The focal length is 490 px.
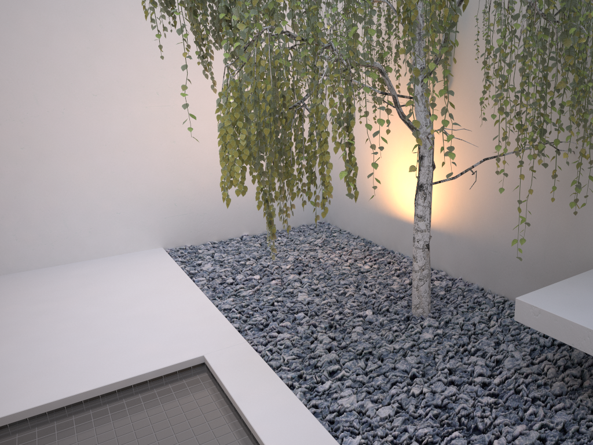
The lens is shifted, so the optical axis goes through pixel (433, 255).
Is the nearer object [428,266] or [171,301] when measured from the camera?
[428,266]

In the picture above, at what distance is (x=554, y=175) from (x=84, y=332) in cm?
259

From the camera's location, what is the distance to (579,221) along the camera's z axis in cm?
253

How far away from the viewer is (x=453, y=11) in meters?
1.62

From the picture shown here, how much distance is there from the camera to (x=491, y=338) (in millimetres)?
2555

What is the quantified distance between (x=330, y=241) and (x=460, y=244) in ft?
4.93

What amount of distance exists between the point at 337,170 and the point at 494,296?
2.19 meters

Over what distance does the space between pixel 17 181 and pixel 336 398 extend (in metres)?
3.04

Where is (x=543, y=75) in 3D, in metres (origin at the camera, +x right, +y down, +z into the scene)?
(0.40, -0.67, 1.82)

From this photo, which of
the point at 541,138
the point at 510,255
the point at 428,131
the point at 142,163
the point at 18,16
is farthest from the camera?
the point at 142,163

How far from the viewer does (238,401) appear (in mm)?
2014

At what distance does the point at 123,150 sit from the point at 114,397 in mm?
2366

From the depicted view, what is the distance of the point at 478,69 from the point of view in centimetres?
289

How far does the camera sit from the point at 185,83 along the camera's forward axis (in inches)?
152

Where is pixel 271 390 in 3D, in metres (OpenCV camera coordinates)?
(-0.68, 0.58, 2.08)

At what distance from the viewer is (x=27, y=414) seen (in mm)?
1984

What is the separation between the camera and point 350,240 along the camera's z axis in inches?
169

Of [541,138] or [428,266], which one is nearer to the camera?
[541,138]

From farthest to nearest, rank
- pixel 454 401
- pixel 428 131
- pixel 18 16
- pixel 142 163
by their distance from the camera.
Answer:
1. pixel 142 163
2. pixel 18 16
3. pixel 428 131
4. pixel 454 401

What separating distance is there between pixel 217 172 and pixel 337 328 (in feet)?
7.55

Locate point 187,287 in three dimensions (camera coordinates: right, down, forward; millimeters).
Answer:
(-1626, 209, 3222)

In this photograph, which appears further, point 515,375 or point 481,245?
point 481,245

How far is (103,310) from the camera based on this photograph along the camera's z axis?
9.47 ft
